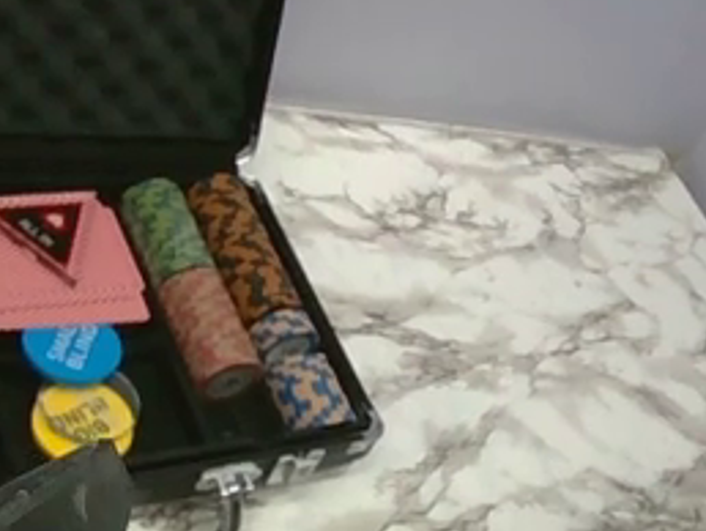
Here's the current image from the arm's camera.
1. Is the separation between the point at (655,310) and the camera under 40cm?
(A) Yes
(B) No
B
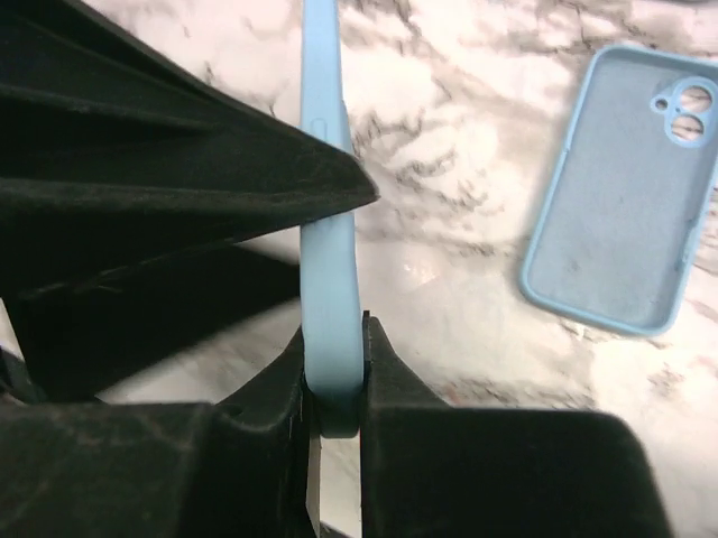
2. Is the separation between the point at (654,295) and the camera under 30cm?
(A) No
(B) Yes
B
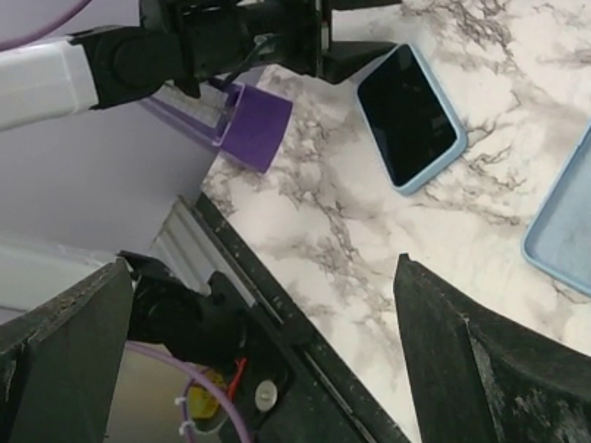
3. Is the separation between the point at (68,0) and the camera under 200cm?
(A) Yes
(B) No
A
